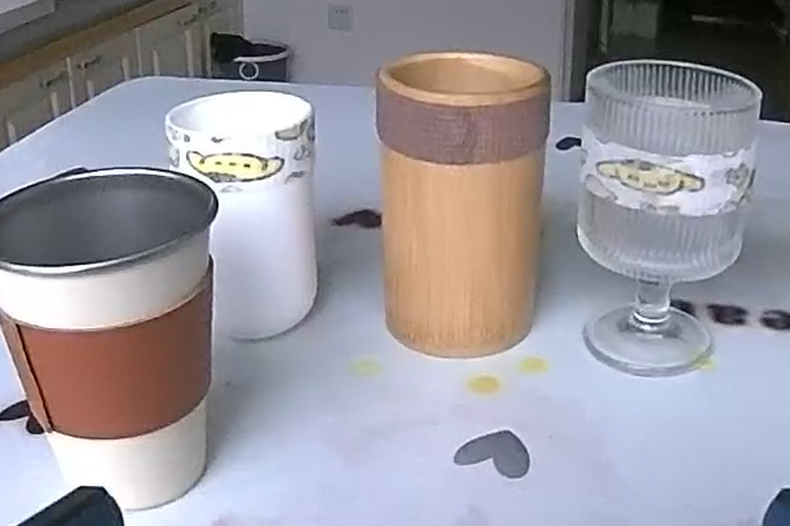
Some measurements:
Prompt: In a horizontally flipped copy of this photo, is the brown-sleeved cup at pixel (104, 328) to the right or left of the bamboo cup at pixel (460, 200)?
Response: right

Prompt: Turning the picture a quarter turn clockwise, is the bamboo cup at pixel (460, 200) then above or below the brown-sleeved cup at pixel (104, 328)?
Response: below

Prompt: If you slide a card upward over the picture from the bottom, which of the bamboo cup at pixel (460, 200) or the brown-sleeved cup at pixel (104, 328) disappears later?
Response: the bamboo cup

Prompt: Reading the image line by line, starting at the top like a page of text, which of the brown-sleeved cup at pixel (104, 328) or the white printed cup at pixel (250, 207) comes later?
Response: the brown-sleeved cup

